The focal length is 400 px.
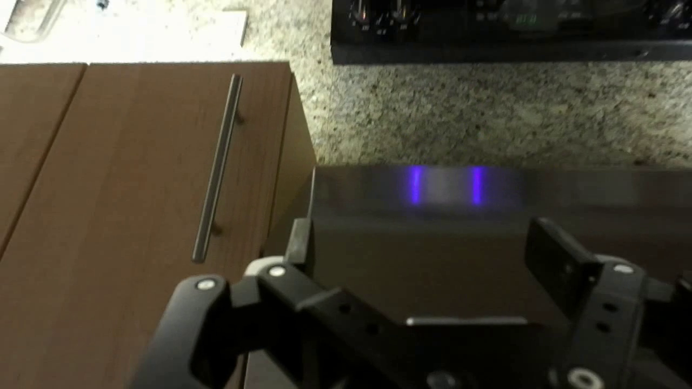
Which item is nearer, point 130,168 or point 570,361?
point 570,361

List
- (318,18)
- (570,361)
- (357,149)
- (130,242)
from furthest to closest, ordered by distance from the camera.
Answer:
1. (318,18)
2. (357,149)
3. (130,242)
4. (570,361)

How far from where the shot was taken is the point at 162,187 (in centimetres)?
41.3

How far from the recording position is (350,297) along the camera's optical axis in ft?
0.316

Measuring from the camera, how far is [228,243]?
1.250ft

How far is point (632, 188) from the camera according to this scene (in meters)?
0.229

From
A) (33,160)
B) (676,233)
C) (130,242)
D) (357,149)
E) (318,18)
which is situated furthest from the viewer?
(318,18)

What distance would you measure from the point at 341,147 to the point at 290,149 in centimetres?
33.8

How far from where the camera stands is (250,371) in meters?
0.323

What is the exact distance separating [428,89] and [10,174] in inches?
27.83

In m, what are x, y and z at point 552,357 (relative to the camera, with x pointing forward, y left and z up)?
(0.084, -0.043, -0.035)

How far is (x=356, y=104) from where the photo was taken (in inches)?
33.32

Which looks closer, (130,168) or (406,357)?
(406,357)

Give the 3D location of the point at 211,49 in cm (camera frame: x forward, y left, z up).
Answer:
(94.4, 32.7, 34.8)

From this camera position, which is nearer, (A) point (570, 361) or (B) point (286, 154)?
(A) point (570, 361)

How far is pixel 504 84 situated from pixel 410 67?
202 millimetres

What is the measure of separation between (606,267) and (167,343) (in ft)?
0.402

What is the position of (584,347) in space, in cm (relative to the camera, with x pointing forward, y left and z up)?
(7.8, -4.6, -3.0)

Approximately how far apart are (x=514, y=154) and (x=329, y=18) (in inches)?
20.89

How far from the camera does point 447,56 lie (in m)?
0.818

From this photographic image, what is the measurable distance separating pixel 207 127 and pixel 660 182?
0.410 meters

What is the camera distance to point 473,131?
801mm

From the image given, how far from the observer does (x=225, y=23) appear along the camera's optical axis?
0.970m
